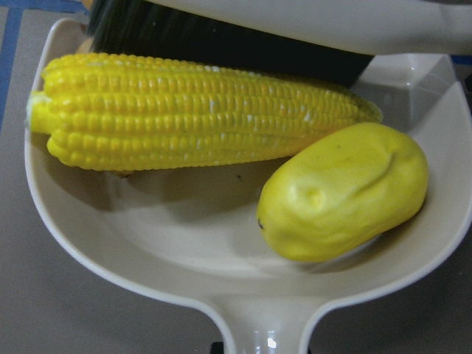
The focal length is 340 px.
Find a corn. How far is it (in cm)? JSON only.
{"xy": [122, 112], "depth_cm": 14.1}
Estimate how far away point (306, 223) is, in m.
0.15
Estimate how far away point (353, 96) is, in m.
0.19
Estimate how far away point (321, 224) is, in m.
0.15
